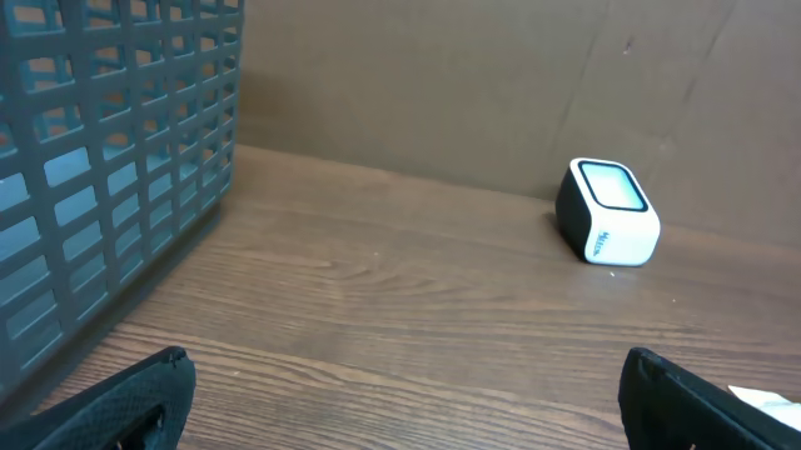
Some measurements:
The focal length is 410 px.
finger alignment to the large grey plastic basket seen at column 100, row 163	left by 166 mm and up by 5 mm
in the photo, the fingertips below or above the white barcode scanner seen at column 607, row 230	below
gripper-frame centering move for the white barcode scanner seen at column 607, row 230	right by 233 mm and down by 135 mm
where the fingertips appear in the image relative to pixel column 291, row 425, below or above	above
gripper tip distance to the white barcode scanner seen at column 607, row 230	434 mm
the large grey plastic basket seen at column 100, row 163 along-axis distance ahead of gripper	144 mm
